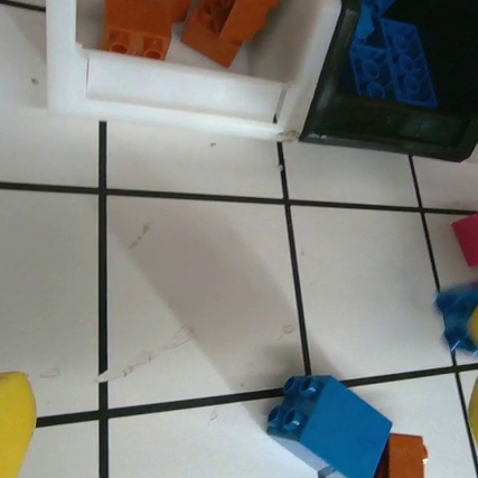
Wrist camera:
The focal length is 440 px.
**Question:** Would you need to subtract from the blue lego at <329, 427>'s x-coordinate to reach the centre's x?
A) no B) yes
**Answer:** B

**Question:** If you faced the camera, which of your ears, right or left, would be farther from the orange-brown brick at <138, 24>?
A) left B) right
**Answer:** A

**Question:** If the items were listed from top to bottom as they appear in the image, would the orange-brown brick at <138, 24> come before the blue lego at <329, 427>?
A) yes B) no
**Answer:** A

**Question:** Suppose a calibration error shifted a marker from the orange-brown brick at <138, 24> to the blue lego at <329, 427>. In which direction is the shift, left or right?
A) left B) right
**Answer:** B

